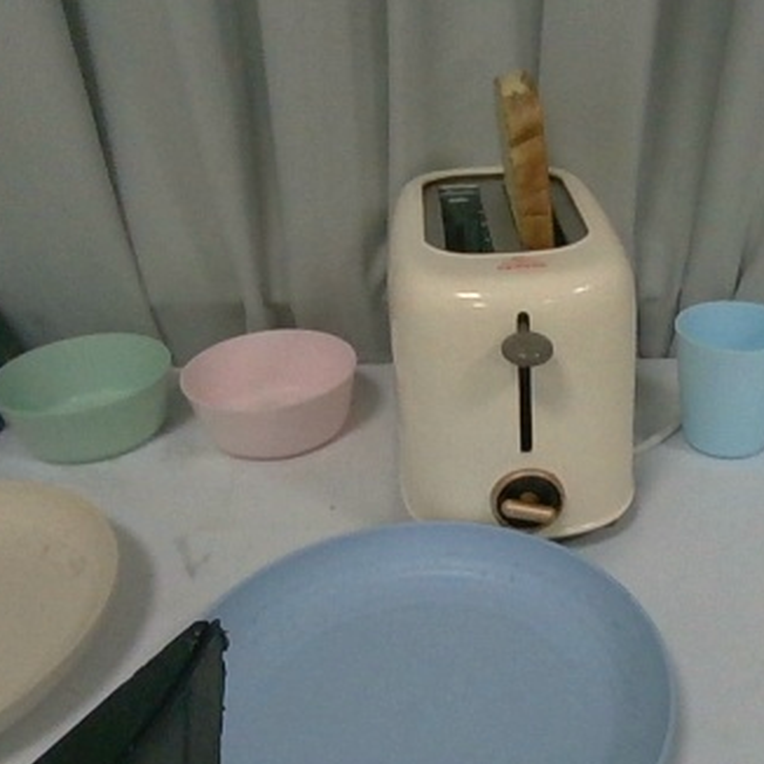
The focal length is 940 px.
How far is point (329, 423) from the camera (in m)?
0.623
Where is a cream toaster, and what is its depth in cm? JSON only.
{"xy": [516, 340], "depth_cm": 44.5}
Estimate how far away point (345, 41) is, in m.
0.577
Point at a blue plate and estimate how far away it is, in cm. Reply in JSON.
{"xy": [448, 727], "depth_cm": 41.2}
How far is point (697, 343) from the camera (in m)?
0.576
